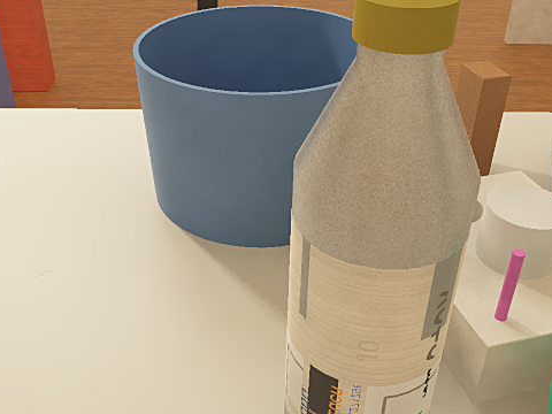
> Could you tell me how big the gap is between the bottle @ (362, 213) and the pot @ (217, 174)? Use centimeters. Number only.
10
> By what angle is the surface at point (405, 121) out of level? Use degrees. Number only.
65
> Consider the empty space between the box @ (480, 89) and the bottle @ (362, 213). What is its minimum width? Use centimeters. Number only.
20
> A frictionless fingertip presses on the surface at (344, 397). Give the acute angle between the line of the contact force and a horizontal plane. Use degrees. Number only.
0
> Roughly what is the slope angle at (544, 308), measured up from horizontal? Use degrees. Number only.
0
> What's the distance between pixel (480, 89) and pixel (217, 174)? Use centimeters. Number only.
19
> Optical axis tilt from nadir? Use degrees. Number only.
56
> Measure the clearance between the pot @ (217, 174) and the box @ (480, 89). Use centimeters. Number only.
7
